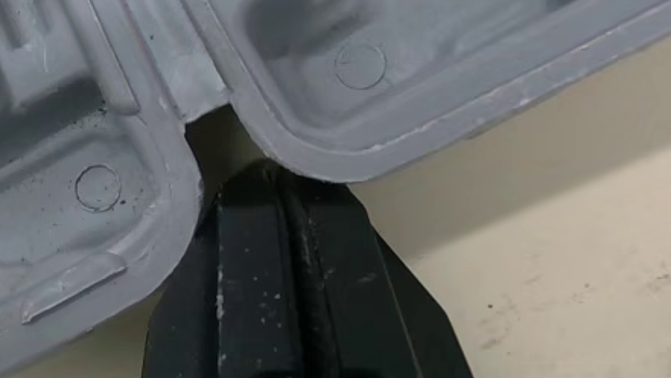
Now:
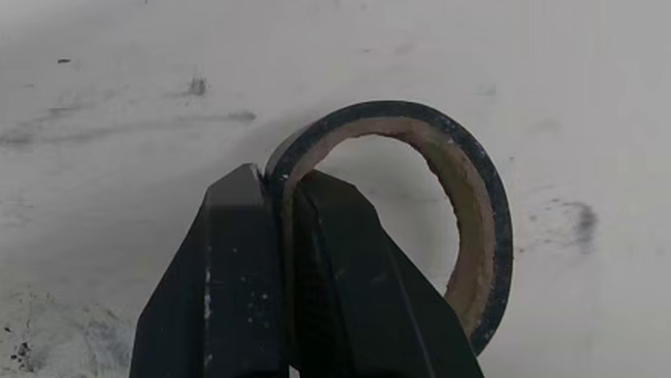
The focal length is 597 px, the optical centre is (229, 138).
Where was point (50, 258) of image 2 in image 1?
out of view
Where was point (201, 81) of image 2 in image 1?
out of view
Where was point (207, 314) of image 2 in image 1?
on the gripper
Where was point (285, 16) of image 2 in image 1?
out of view
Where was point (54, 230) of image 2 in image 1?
out of view
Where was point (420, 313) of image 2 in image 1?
on the gripper
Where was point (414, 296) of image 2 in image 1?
on the gripper
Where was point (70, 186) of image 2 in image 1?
out of view
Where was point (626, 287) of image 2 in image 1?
out of view
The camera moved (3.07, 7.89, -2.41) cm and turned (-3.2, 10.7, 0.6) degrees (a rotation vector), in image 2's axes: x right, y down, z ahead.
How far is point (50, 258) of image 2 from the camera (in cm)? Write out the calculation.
Same point in image 1: out of view, so can't triangulate
Depth: about 10.3 cm
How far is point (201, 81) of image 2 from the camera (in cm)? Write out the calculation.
Same point in image 1: out of view, so can't triangulate
Depth: about 11.2 cm
